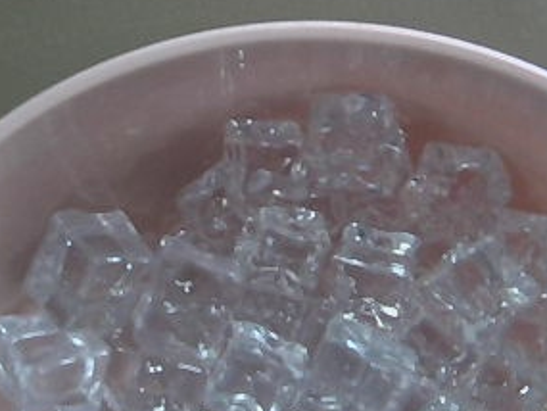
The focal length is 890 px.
Does pixel (461, 35) or pixel (146, 160) sit farther from the camera? -> pixel (461, 35)
Does pixel (465, 56) or pixel (252, 258) sit farther from the camera? -> pixel (252, 258)
Does pixel (123, 235) or pixel (246, 66) sit farther from the camera? -> pixel (123, 235)
